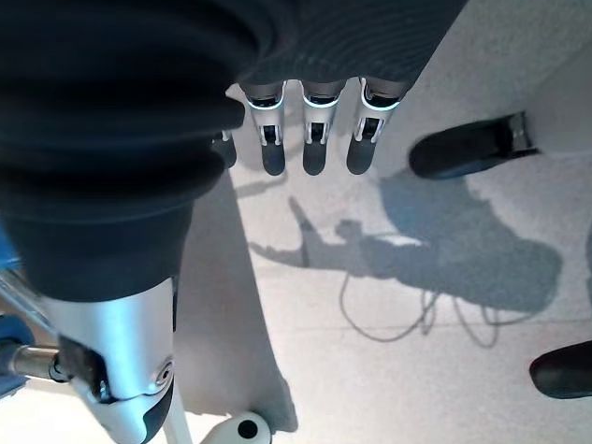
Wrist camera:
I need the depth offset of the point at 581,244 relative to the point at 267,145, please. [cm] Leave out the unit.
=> 24.3
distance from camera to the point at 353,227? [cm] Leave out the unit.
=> 51.7
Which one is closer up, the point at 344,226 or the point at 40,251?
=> point at 40,251
